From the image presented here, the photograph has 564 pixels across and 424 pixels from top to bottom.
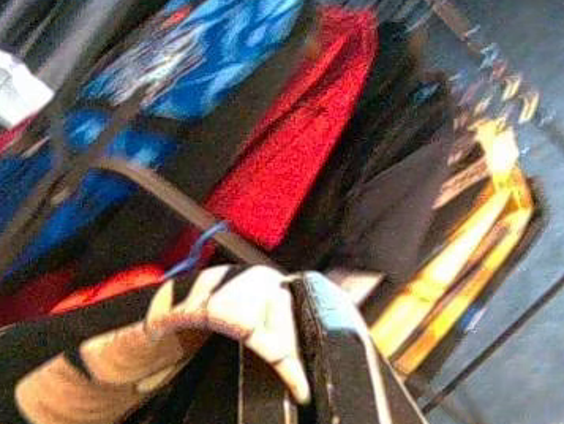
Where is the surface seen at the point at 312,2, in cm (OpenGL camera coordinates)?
(3.6, 26.2, -79.4)

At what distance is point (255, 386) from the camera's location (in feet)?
0.236

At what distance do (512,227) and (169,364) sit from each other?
0.911m

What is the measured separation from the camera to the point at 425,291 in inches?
34.70

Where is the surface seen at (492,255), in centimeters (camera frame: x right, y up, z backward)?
(29.9, -6.2, -92.2)

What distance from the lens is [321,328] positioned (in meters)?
0.079

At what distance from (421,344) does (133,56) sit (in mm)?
578

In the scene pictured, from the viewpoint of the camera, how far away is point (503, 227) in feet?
3.015

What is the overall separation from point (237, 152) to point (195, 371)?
2.306ft

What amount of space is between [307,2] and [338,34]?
6.6cm

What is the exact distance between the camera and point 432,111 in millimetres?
871

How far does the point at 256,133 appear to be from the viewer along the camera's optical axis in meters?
0.795

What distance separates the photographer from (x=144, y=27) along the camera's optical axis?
91.6cm

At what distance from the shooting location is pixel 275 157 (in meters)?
0.782

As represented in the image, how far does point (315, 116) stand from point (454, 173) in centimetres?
22.9

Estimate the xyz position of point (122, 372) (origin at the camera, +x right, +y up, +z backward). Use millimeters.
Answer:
(-21, -21, -80)

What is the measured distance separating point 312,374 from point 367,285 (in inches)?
31.11

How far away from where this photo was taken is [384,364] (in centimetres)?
7.8
